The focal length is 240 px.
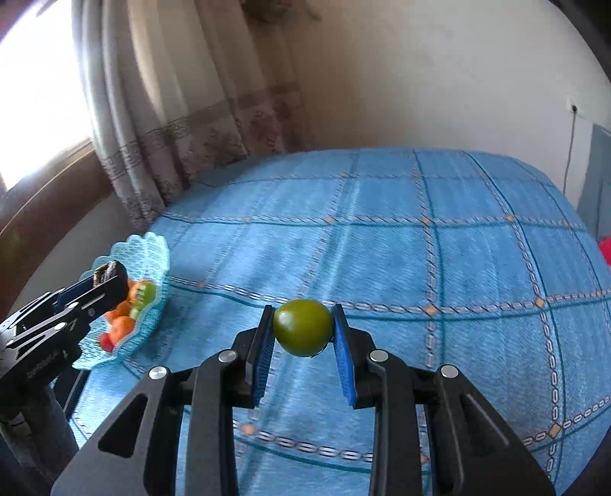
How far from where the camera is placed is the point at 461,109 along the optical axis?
2.414 feet

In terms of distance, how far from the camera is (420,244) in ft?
0.786

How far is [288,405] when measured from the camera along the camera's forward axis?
15.1 cm

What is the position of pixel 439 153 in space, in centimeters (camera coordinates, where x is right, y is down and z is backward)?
(28.7, -20.7, -40.4)

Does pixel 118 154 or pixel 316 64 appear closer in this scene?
pixel 118 154

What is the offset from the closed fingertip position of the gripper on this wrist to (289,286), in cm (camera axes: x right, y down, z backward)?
(-1.6, -0.1, -11.1)

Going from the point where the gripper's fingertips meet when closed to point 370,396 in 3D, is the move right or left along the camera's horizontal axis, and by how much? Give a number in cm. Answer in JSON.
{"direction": "right", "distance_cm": 1.9}

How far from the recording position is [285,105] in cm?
95.5

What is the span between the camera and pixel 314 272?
0.810 feet

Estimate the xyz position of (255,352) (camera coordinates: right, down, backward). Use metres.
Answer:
(-0.017, 0.036, -0.077)

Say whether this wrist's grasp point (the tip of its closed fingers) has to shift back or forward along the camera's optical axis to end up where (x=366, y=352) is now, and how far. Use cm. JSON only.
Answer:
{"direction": "back", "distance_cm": 5.2}

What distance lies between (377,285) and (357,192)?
0.174 metres

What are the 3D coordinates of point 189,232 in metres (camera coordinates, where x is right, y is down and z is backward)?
(-0.191, -0.032, -0.360)

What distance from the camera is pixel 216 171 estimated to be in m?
0.547

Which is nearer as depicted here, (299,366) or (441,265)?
(299,366)

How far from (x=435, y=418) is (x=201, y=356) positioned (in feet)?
0.672

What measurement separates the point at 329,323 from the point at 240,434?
0.128 metres

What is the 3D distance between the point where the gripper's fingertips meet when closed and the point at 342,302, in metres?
0.089

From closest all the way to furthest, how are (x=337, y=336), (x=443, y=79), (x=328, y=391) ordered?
1. (x=337, y=336)
2. (x=328, y=391)
3. (x=443, y=79)

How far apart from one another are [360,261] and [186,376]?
8.15 inches

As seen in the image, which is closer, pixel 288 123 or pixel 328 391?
pixel 328 391

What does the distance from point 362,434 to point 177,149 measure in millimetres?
600

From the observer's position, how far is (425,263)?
0.218m

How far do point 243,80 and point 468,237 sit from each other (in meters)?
0.765

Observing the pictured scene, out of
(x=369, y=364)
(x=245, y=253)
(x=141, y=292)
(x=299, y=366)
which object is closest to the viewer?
(x=369, y=364)

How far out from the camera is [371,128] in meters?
0.978

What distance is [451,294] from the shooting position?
0.607 ft
